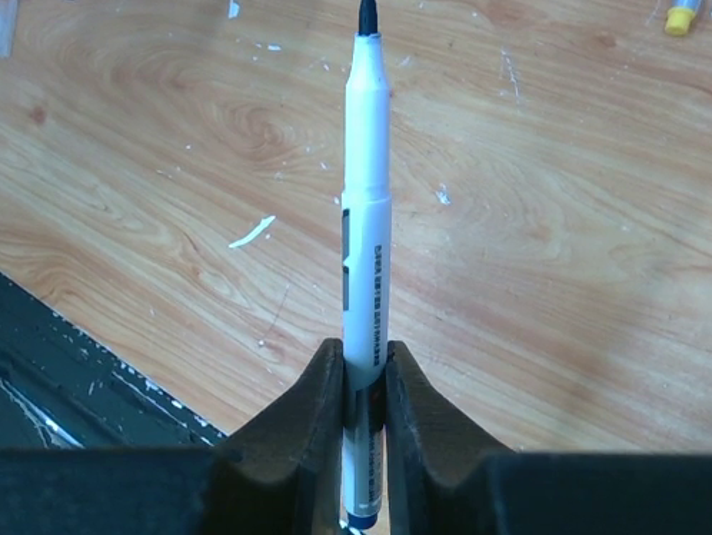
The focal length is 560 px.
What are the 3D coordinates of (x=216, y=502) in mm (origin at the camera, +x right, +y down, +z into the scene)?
(-9, 15, 36)

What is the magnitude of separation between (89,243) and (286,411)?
32.3cm

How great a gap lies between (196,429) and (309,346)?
90 mm

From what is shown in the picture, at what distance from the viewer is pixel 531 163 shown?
0.255 meters

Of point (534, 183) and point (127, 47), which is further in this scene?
point (127, 47)

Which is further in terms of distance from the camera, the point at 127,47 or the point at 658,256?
the point at 127,47

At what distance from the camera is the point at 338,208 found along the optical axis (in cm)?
29.6

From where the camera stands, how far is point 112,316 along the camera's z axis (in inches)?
14.07

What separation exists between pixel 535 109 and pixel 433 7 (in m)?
0.077

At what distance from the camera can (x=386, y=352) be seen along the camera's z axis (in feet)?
0.416

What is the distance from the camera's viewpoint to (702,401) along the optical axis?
0.720ft

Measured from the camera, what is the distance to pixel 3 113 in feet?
1.372

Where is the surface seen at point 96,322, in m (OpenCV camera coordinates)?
(-0.168, 0.036, 0.363)

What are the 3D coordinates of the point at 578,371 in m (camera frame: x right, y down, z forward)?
(0.098, 0.046, 0.240)

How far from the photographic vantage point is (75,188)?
0.380 meters

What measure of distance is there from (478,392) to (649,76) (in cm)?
15.9

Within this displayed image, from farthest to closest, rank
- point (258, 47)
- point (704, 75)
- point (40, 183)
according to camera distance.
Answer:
point (40, 183)
point (258, 47)
point (704, 75)

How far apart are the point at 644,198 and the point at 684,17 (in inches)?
2.95

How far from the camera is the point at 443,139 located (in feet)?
0.898

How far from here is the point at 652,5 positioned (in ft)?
0.783

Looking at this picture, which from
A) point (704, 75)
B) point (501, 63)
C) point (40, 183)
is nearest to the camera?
point (704, 75)

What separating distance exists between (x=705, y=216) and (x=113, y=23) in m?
0.370

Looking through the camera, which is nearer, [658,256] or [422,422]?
[422,422]
